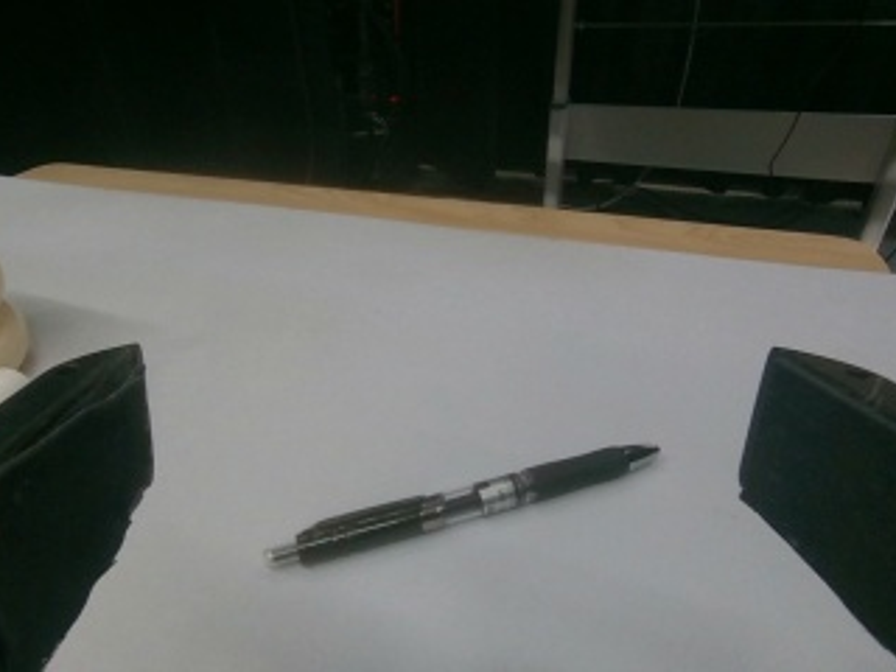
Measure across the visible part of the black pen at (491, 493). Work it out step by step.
Actual span ≈ 14.7 cm
Edge pixels: (266, 556), (655, 448)
Apparent span = √((655 - 266)² + (556 - 448)²) = 404 px
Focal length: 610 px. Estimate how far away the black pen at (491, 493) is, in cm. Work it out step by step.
Depth = focal length · actual span / apparent span = 610 · 14.7 / 404 = 22.2 cm
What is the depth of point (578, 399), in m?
0.267
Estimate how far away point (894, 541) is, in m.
0.068
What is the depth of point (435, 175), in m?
2.043
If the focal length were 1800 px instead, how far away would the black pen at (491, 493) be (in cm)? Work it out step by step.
Depth = focal length · actual span / apparent span = 1800 · 14.7 / 404 = 65.5 cm
